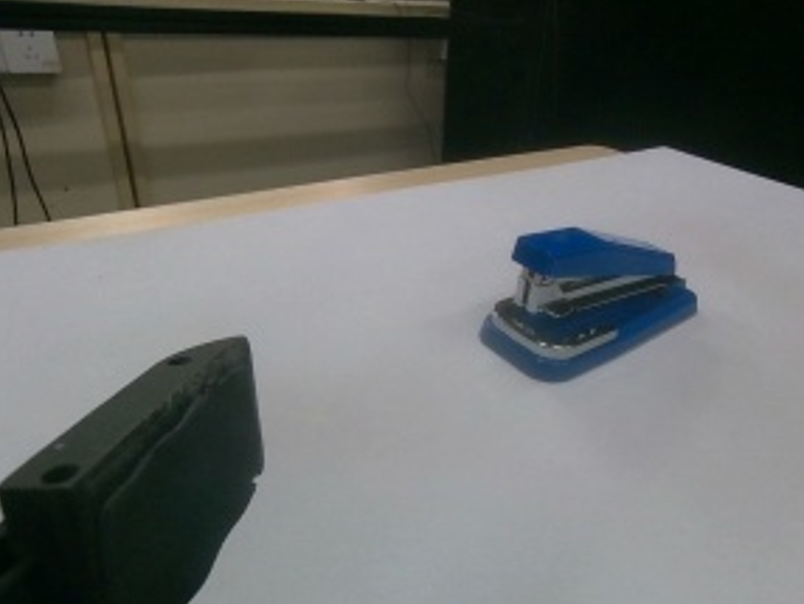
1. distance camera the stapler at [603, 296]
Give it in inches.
Approx. 12.5 in
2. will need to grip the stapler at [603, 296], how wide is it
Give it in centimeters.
Approx. 7.2 cm
